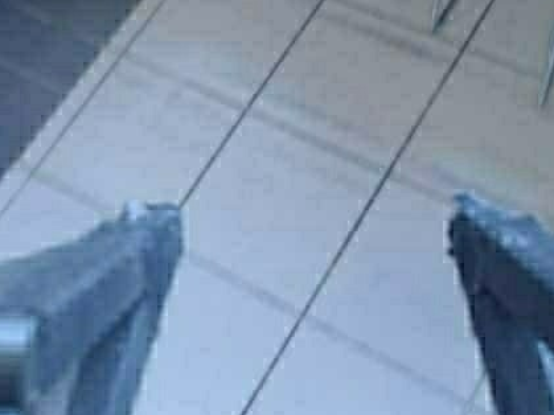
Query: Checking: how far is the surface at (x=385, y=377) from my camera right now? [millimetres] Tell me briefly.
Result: The depth of the surface at (x=385, y=377) is 1268 millimetres.
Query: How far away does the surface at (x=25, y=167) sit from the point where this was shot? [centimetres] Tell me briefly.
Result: The range from the camera to the surface at (x=25, y=167) is 148.6 centimetres.
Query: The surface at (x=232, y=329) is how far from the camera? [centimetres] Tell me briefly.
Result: The surface at (x=232, y=329) has a depth from the camera of 133.2 centimetres.
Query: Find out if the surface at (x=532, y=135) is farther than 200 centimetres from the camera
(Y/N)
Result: N
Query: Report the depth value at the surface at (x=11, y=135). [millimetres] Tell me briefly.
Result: In this image, the depth of the surface at (x=11, y=135) is roughly 1515 millimetres.
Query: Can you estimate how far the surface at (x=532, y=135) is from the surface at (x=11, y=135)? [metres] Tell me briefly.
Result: The surface at (x=11, y=135) and the surface at (x=532, y=135) are 0.885 metres apart.
